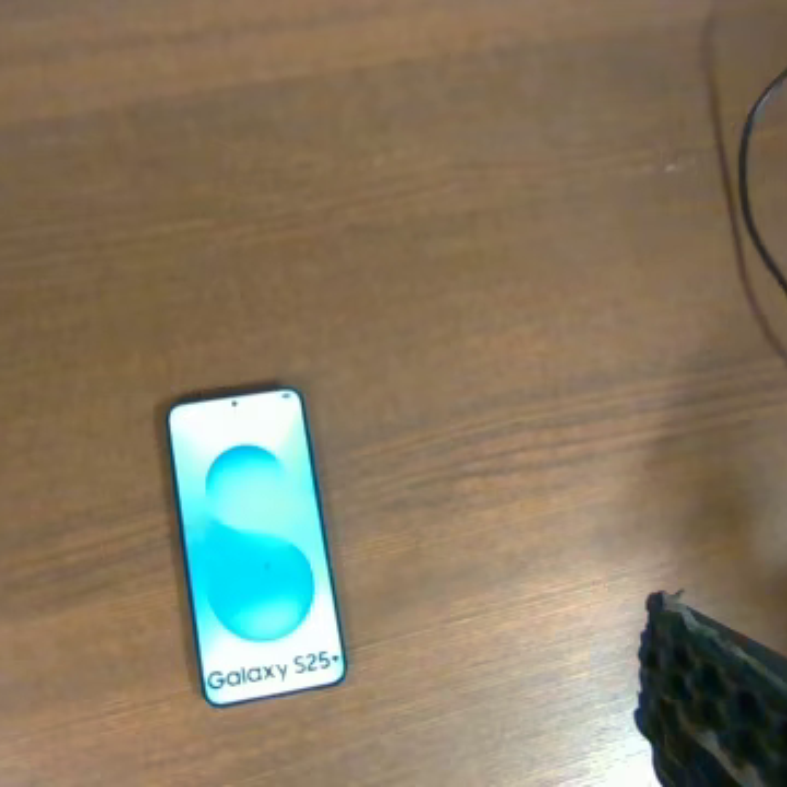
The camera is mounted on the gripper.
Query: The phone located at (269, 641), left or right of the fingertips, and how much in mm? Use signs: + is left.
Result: +21
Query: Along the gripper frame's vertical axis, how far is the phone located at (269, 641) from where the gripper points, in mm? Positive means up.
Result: -201
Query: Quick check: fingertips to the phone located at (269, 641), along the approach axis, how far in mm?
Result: 200
